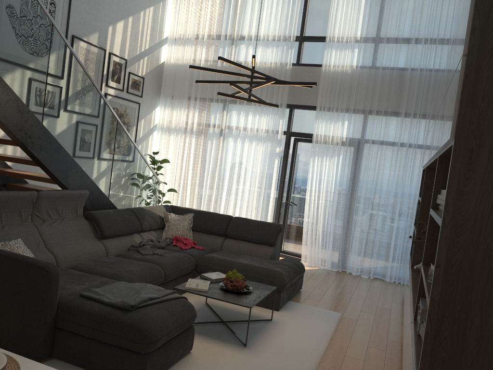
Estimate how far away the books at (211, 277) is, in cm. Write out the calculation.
Edges: (200, 276), (225, 275)
True size ≈ 23.6 cm
Apparent size = √((225 - 200)² + (276 - 275)²) = 25 px
Focal length ≈ 430 px
Distance = focal length · true size / apparent size = 430 · 23.6 / 25 = 405.9 cm
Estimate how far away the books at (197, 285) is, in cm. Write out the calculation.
Edges: (186, 283), (209, 286)
True size ≈ 20.2 cm
Apparent size = √((209 - 186)² + (286 - 283)²) = 23 px
Distance = focal length · true size / apparent size = 430 · 20.2 / 23 = 377.7 cm
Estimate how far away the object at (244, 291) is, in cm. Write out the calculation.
Edges: (219, 285), (252, 289)
True size ≈ 28.9 cm
Apparent size = √((252 - 219)² + (289 - 285)²) = 33 px
Distance = focal length · true size / apparent size = 430 · 28.9 / 33 = 376.6 cm
